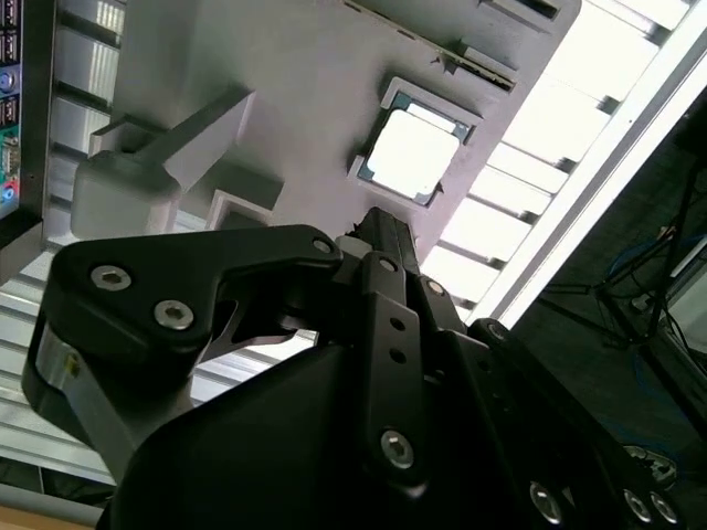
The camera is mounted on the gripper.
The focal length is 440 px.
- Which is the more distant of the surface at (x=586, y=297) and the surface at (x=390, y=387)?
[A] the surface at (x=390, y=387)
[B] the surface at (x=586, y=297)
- B
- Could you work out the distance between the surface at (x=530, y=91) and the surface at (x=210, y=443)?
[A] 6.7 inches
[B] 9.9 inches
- B
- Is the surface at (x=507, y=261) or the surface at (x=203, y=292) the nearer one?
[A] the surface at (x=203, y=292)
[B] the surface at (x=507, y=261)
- A
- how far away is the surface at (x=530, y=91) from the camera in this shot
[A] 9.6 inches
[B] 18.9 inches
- A
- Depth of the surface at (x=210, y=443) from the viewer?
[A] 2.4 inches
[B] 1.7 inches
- A
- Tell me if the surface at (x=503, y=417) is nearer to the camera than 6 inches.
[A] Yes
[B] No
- A
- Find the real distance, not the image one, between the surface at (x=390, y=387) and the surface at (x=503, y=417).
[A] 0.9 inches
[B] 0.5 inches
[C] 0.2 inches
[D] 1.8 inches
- A
